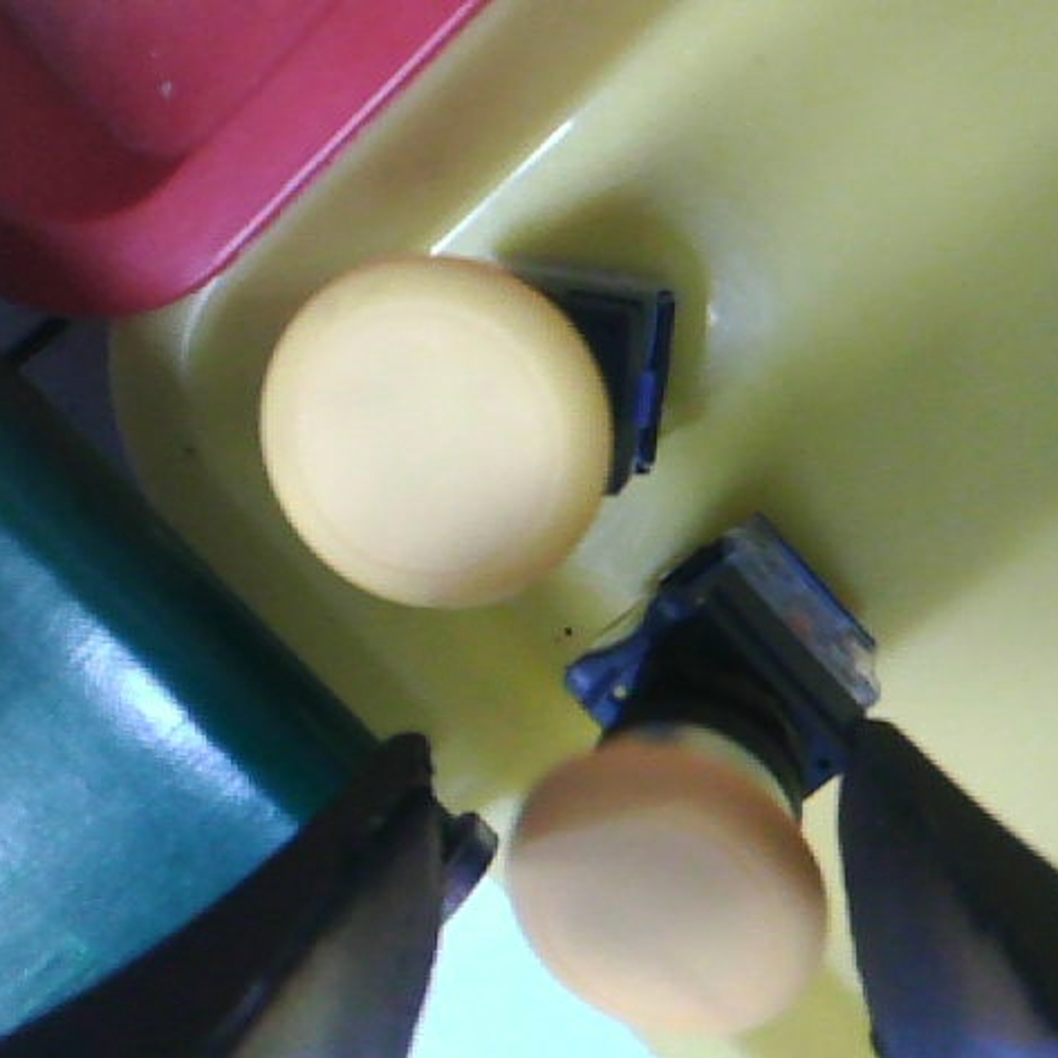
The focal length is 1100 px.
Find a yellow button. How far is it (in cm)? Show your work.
Location: (438, 442)
Edges: (261, 431), (610, 431)
Size in the image = 610 − 261 = 349 px
Actual size ≈ 3.9 cm
Depth = focal length × actual size / size in the image = 1100 × 3.9 / 349 = 12.3 cm
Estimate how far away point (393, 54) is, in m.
0.153
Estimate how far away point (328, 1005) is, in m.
0.078
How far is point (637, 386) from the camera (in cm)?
15.9
